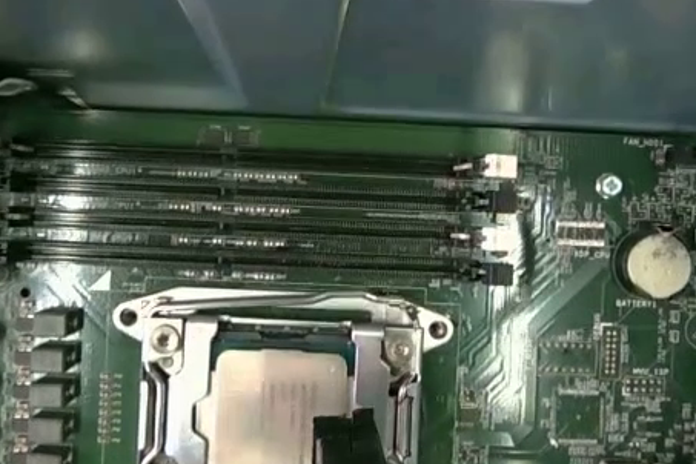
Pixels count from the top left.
1. I'm about to grab the coin battery at pixel (655, 261). How wide is it? (Unit: millimetres) Just the number.
22
2. Estimate depth: the coin battery at pixel (655, 261). (Unit: millimetres) Just the number.
184
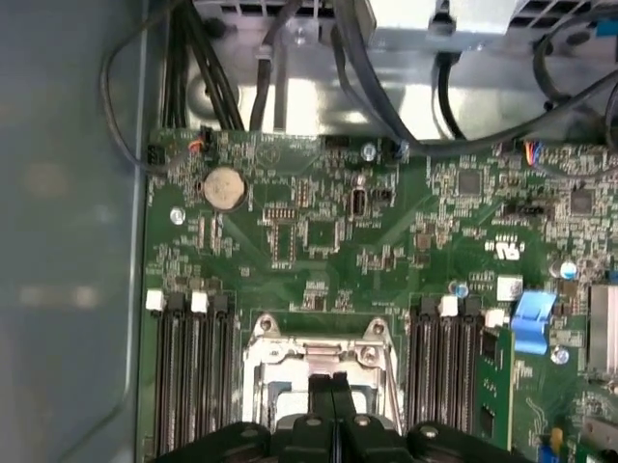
3. I'm about to grab the round silver coin battery at pixel (224, 188). How wide is it? (Unit: millimetres) Just the number.
21
4. Estimate depth: the round silver coin battery at pixel (224, 188). (Unit: millimetres) Just the number.
186
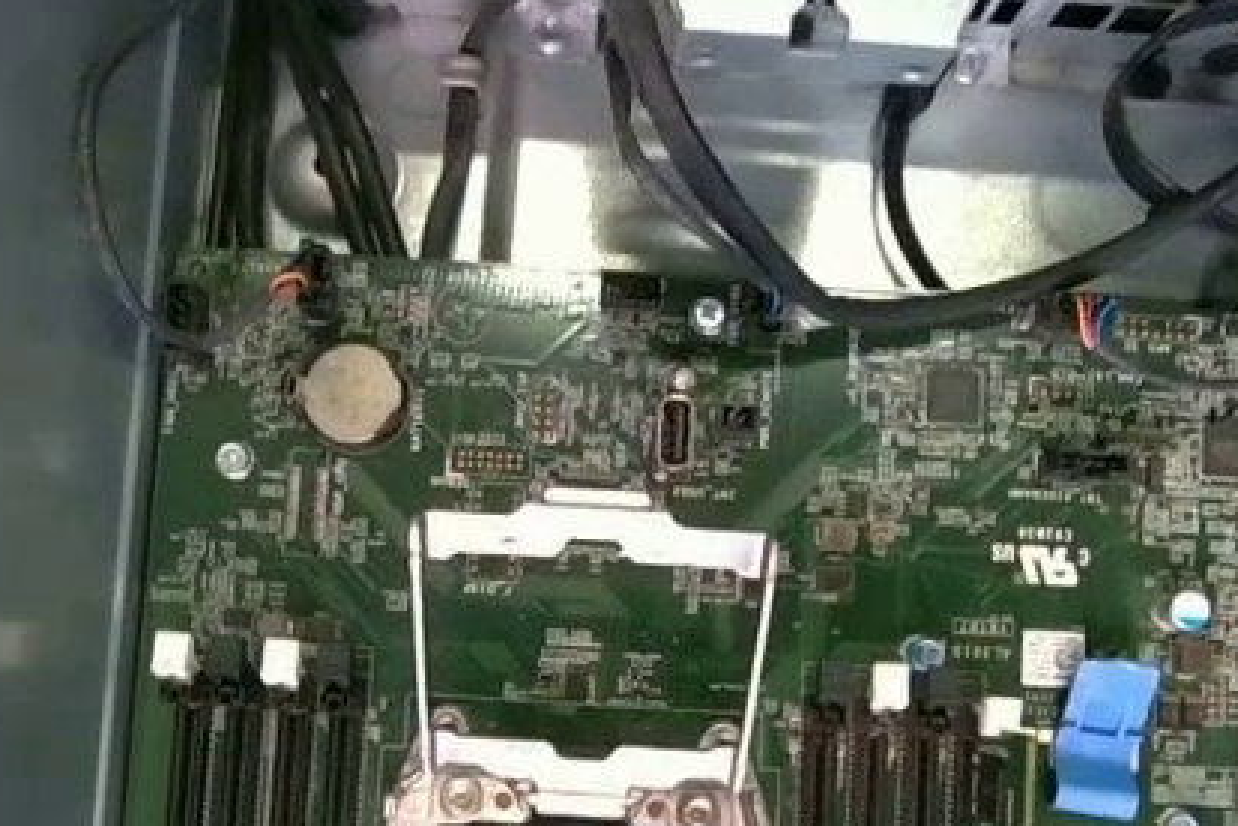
5. I'm about to grab the blue connector at pixel (1104, 734). How wide is it? (Unit: millimetres) Just the number.
18
6. Estimate depth: the cpu cover at pixel (593, 534). (Unit: millimetres) Just the number.
240
